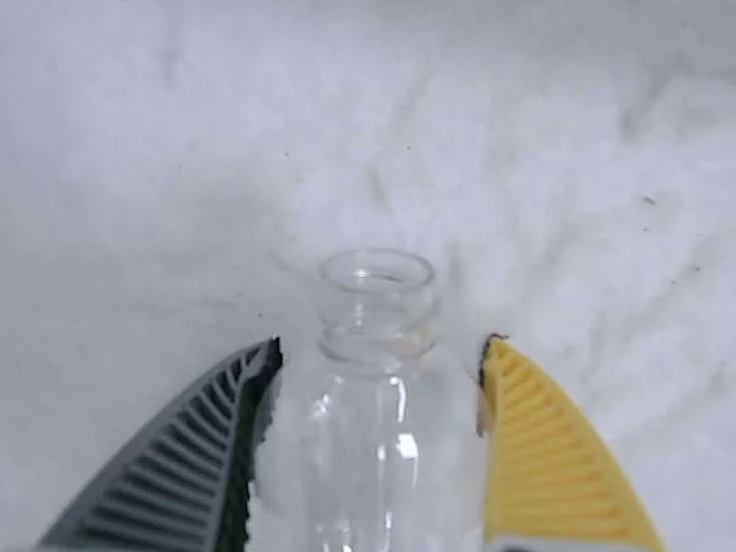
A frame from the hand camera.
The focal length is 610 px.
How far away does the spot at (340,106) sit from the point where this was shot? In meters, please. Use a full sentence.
Seen from the camera, the spot at (340,106) lies at a depth of 0.131 meters.
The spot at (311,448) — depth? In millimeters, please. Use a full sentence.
From the viewpoint of this photo, the spot at (311,448) is 136 millimeters away.
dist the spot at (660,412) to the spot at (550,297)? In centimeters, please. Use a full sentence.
The spot at (660,412) and the spot at (550,297) sit about 3.7 centimeters from each other.
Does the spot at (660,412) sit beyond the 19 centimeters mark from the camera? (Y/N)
N
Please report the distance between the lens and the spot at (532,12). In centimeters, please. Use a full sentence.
The z-distance from the camera to the spot at (532,12) is 12.8 centimeters.
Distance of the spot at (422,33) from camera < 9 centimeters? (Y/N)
N
